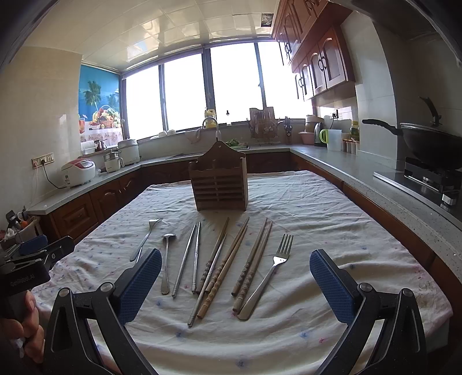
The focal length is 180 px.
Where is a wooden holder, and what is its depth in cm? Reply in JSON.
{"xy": [221, 184], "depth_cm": 45.9}
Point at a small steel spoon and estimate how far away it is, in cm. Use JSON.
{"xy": [166, 260], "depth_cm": 29.1}
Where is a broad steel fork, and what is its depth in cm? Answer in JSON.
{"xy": [271, 271], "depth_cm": 24.7}
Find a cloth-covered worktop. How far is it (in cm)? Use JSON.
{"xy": [332, 202], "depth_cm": 44.0}
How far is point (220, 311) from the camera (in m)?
0.188
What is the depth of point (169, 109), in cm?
207.2
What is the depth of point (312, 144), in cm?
161.1
